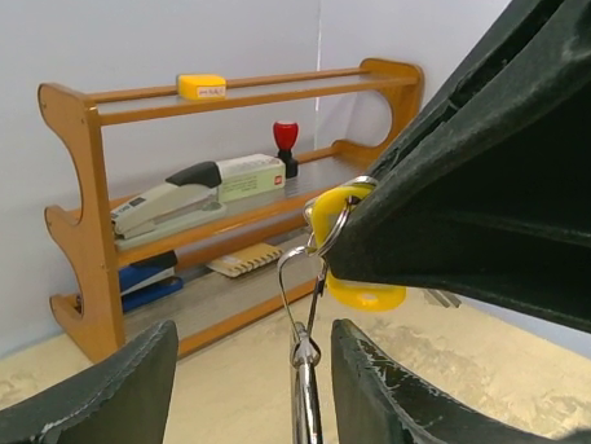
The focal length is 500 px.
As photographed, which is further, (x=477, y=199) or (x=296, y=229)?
(x=296, y=229)

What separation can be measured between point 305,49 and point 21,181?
18.87 inches

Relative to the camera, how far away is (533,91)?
71 mm

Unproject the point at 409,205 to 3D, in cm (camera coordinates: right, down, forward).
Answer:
(2.3, -0.3, 10.3)

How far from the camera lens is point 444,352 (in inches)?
23.69

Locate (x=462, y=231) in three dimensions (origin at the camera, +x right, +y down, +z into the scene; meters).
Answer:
(0.034, 0.002, 0.104)

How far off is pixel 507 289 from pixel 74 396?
88mm

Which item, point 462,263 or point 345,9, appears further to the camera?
point 345,9

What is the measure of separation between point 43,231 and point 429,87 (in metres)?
0.551

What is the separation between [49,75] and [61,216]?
0.168 m

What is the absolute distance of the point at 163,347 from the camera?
0.407ft

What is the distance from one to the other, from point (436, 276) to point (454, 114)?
0.039 meters

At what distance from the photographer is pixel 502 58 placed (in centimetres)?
8.9

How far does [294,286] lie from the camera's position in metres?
0.730

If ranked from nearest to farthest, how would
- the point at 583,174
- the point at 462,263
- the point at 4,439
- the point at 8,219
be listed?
the point at 4,439
the point at 583,174
the point at 462,263
the point at 8,219

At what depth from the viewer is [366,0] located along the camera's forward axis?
761 mm

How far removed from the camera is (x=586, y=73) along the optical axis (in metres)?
0.064

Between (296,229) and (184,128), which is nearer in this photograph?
(184,128)

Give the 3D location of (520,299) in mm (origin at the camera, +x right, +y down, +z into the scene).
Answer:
(47, 16, 104)

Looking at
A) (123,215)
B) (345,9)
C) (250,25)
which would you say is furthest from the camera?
(345,9)

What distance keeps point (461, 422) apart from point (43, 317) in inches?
26.26

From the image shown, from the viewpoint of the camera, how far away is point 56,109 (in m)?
0.449

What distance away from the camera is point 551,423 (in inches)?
19.79
